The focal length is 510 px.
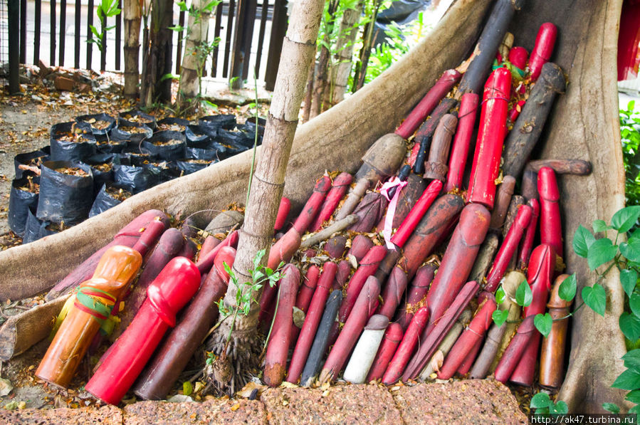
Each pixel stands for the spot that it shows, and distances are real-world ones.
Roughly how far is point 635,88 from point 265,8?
5.32m

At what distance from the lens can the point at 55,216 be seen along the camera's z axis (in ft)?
9.80

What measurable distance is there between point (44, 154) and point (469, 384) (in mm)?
3093

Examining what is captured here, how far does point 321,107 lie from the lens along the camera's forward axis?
202 inches

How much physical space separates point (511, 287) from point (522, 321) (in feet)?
0.50

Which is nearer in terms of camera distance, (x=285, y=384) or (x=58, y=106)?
(x=285, y=384)

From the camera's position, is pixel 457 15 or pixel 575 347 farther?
pixel 457 15

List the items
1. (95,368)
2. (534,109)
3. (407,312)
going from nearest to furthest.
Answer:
(95,368), (407,312), (534,109)

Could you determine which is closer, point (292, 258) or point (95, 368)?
point (95, 368)

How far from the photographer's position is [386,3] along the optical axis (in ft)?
17.3

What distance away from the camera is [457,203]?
245 cm

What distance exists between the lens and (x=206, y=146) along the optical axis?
13.4 ft

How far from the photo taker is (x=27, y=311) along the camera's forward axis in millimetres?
1909

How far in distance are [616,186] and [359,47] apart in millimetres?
5232

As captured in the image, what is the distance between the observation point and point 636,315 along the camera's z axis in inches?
79.4

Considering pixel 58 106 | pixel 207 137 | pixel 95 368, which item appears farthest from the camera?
pixel 58 106

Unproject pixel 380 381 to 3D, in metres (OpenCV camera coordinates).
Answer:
(0.25, 0.71, 2.13)

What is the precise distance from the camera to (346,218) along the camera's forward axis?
254 centimetres

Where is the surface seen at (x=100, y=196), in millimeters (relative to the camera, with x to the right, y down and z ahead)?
(-1317, -94, 3047)

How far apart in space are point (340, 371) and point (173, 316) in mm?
725

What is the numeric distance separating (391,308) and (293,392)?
60 centimetres

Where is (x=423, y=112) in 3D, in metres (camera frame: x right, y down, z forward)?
(0.59, -0.57, 2.91)

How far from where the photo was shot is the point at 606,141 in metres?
2.50
